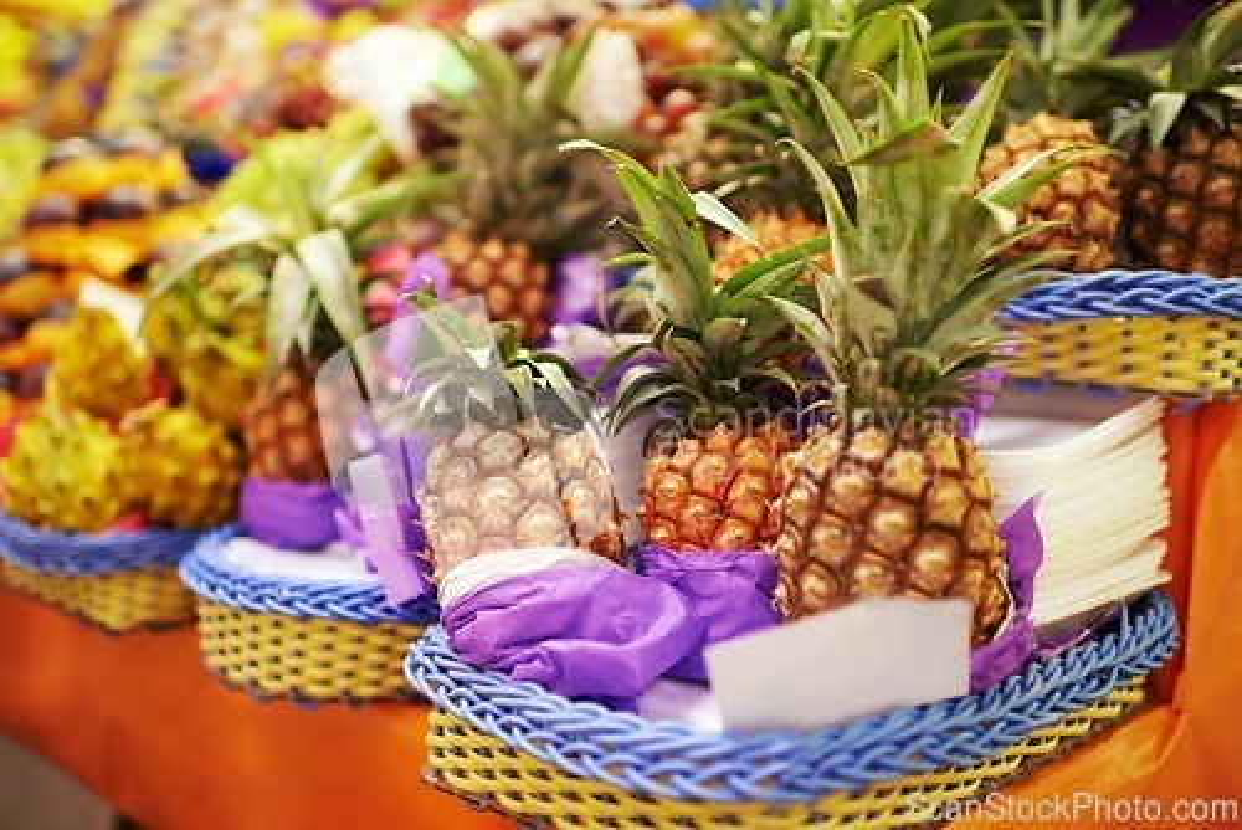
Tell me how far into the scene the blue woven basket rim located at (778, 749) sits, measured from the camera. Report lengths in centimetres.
About 76.6 centimetres.
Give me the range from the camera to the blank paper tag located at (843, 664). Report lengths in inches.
About 30.5 inches.
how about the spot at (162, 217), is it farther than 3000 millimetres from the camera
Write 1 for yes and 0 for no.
0
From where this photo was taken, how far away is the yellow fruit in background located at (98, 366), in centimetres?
About 130.8 centimetres.
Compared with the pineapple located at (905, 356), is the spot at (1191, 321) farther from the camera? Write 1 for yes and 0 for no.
1
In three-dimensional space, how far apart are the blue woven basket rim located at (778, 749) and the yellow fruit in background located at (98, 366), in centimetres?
About 73.1 centimetres.
